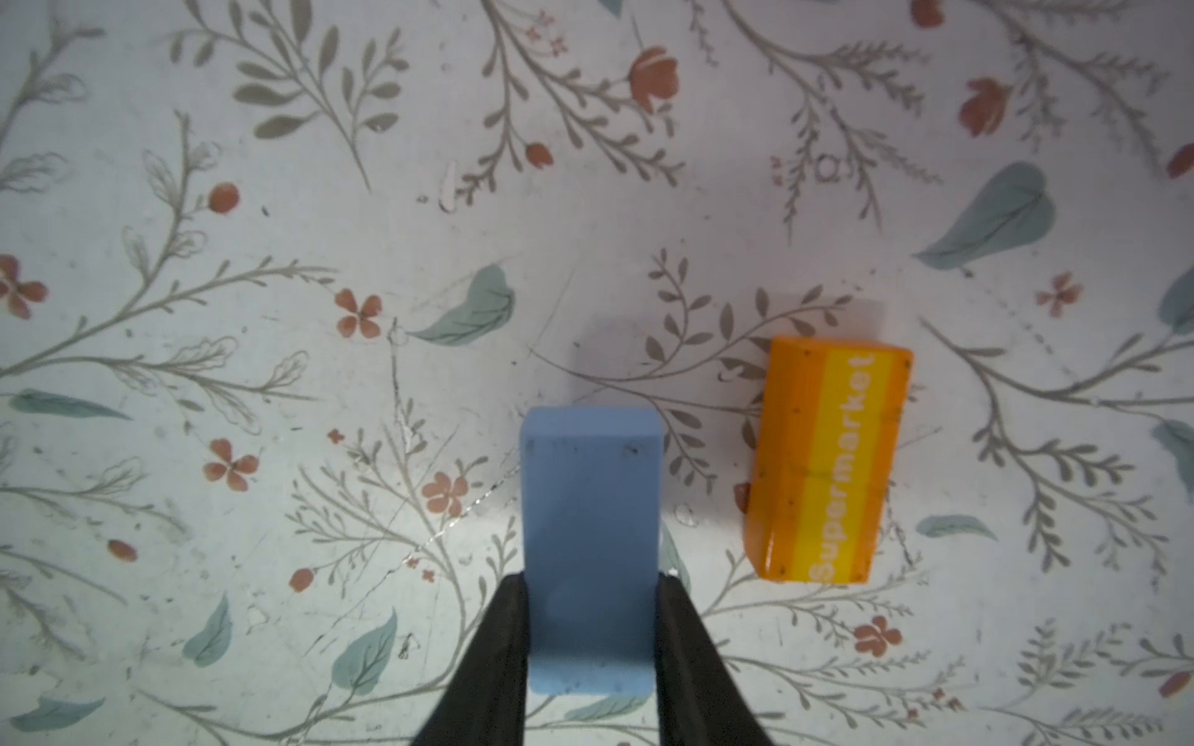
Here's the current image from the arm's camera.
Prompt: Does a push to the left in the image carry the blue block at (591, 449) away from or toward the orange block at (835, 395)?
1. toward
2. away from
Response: 2

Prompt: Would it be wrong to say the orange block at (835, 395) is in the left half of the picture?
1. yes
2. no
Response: 1

